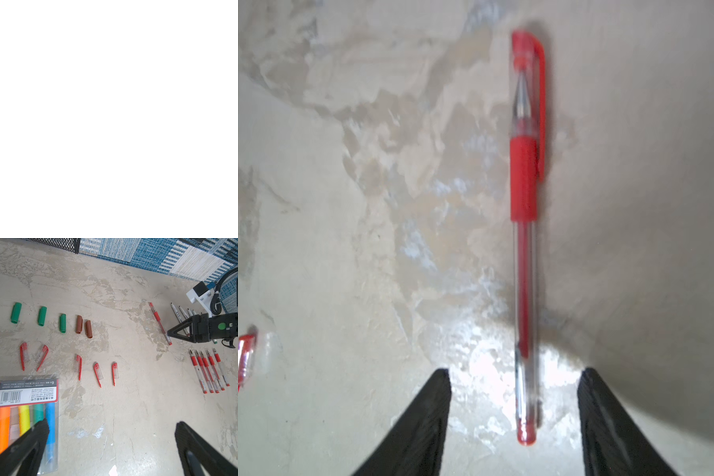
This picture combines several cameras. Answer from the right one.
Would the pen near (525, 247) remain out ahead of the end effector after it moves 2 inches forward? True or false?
false
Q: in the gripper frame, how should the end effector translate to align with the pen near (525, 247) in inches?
right by 0.1 inches, then up by 1.3 inches
